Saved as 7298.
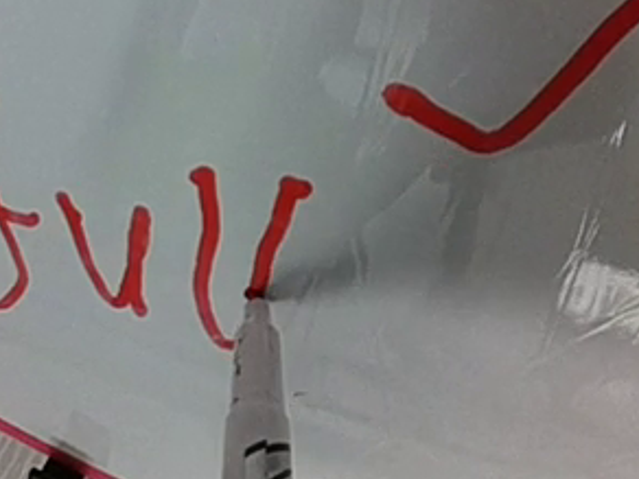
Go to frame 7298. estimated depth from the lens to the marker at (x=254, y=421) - 4.3 in
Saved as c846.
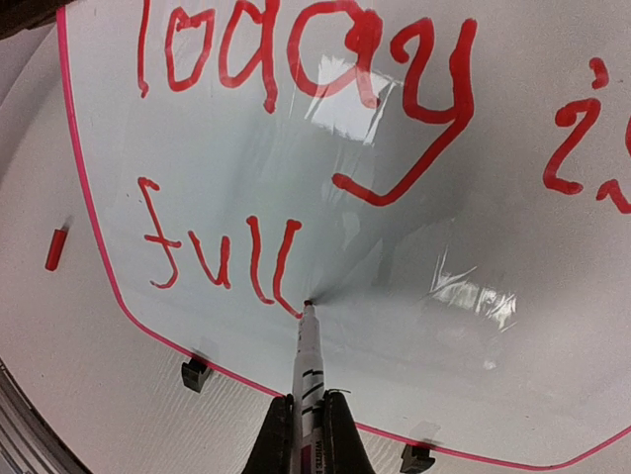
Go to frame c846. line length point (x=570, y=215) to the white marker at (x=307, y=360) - 3.8 in
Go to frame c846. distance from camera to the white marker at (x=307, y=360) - 4.2 in
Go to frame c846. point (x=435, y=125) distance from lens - 3.4 in
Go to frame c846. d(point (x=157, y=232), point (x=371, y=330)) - 4.3 in
